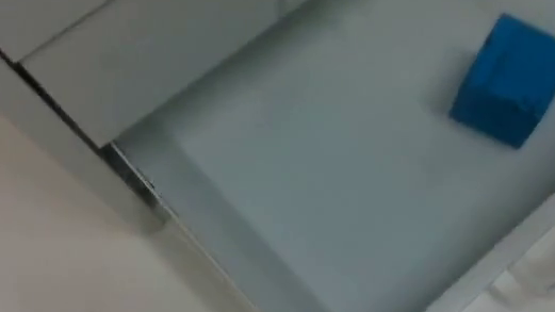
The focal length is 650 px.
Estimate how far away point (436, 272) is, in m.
0.385
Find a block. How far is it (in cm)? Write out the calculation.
Location: (513, 79)
Endpoints: (484, 133), (540, 30)
Span in the image = √((540 − 484)² + (133 − 30)²) = 117 px
True span ≈ 6.7 cm
Distance from the camera = focal length × true span ÷ span in the image = 650 × 6.7 ÷ 117 = 37.2 cm
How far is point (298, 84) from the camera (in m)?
0.427
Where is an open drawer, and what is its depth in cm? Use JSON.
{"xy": [352, 227], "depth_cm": 40.2}
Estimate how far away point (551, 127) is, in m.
0.414
